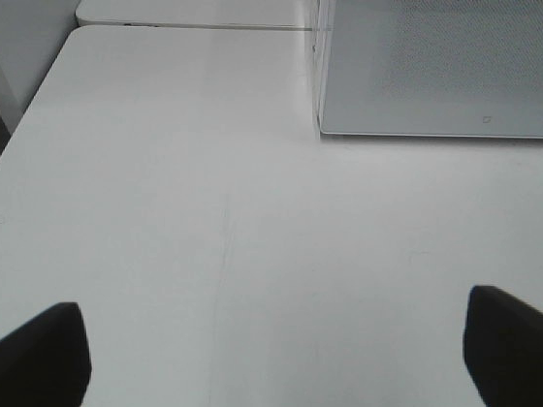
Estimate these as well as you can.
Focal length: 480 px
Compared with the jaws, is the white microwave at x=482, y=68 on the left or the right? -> Right
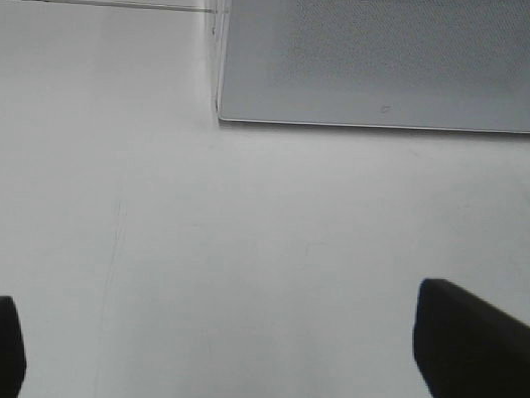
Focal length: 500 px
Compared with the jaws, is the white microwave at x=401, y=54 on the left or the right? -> Right
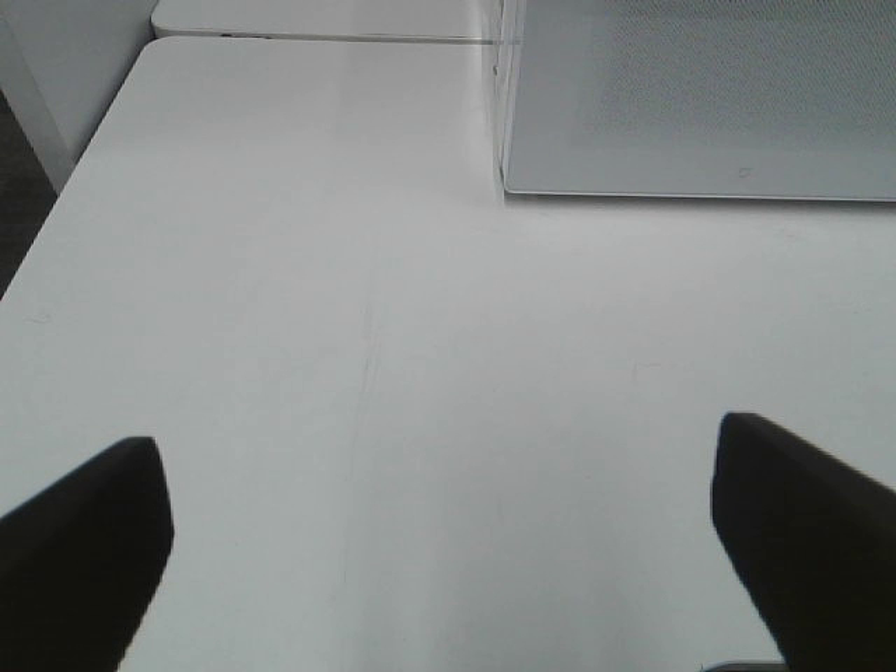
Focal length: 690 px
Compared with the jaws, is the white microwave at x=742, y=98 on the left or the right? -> Right
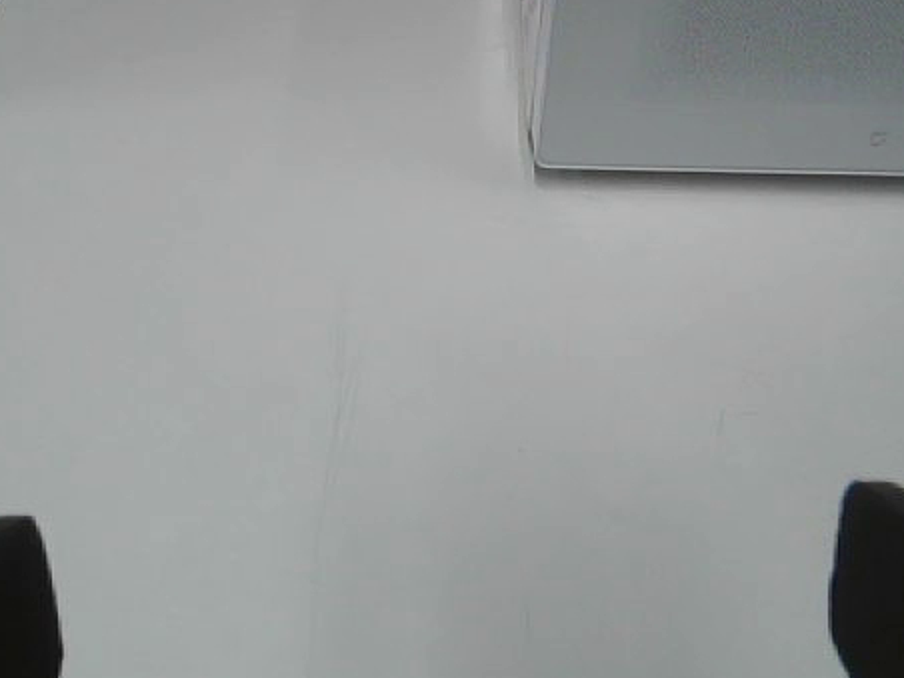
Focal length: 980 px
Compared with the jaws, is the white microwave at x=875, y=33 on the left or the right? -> Right
